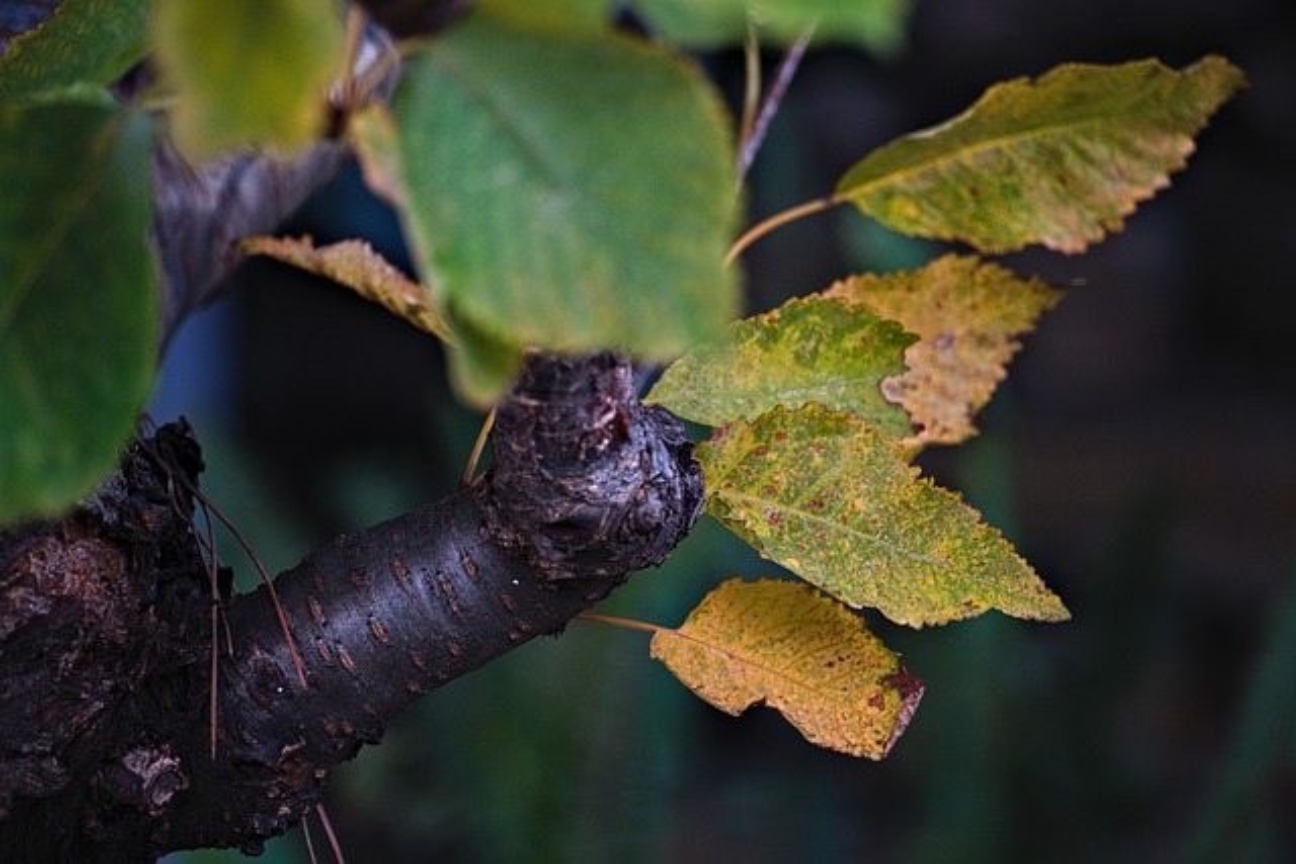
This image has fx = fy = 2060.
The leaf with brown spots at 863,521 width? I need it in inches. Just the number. 0.8
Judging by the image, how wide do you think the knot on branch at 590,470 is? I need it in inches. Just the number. 1.1
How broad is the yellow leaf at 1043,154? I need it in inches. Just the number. 1.0
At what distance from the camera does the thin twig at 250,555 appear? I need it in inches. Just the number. 12.1
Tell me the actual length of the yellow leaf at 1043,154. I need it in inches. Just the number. 2.3
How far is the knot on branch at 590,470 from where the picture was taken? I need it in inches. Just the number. 10.1
